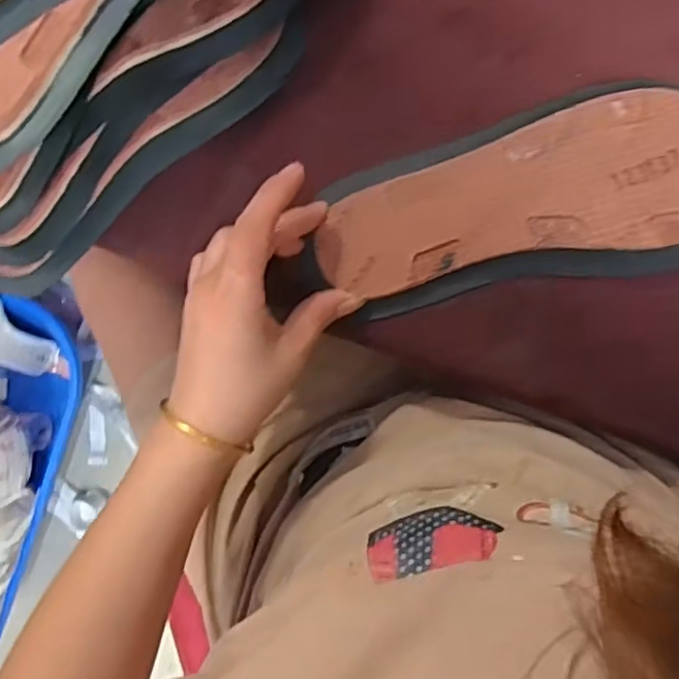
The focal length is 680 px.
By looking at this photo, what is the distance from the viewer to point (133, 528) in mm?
341

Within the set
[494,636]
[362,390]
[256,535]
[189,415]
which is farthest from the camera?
[362,390]

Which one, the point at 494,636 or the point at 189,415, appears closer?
the point at 494,636

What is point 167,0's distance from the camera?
346 millimetres

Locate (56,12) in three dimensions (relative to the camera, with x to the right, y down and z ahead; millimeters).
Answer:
(-137, -158, 309)

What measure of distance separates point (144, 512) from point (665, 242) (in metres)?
0.303

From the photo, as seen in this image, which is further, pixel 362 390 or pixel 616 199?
pixel 362 390

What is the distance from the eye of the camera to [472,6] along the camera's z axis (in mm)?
380

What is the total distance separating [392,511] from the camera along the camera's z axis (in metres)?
0.365

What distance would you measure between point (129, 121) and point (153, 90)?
22mm

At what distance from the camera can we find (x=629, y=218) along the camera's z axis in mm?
364

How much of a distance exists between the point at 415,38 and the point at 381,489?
258 mm

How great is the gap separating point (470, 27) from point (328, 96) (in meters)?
0.089

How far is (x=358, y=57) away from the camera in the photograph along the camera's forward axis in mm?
390

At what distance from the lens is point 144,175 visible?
1.288 feet

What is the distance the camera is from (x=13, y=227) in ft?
1.231

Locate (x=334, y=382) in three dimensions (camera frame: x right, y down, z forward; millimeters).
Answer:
(-6, 30, 516)

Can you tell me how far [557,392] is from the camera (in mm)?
404

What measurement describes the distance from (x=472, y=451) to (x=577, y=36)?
9.56 inches

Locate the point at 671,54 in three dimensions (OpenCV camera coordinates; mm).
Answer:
(184, -161, 385)

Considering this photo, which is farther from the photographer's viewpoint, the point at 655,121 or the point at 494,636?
the point at 655,121

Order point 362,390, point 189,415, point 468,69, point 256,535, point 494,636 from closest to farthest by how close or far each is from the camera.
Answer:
point 494,636 < point 189,415 < point 468,69 < point 256,535 < point 362,390

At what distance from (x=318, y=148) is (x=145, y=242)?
125 mm
